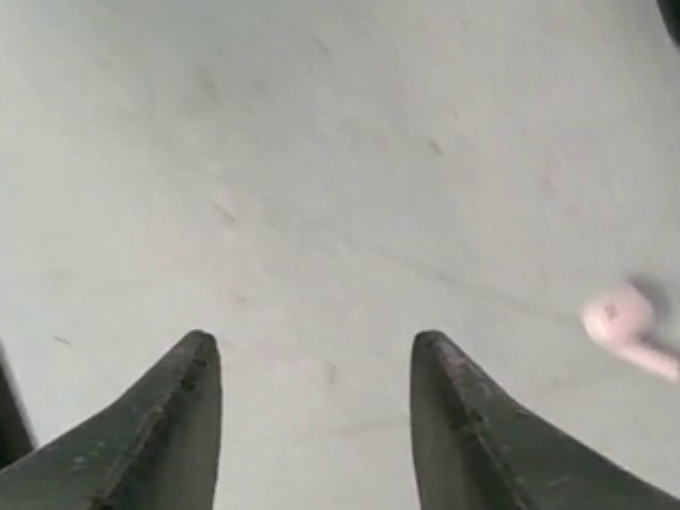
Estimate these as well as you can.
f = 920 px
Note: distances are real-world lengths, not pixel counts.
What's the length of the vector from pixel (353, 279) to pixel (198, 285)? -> I'd say 5.1 centimeters.
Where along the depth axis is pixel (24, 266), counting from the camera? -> That's 30.8 centimeters.
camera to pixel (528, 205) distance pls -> I'd estimate 25.8 centimeters.
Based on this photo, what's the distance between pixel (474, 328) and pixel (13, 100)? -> ~16.7 centimeters
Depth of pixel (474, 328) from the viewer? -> Roughly 26.8 centimeters from the viewpoint.
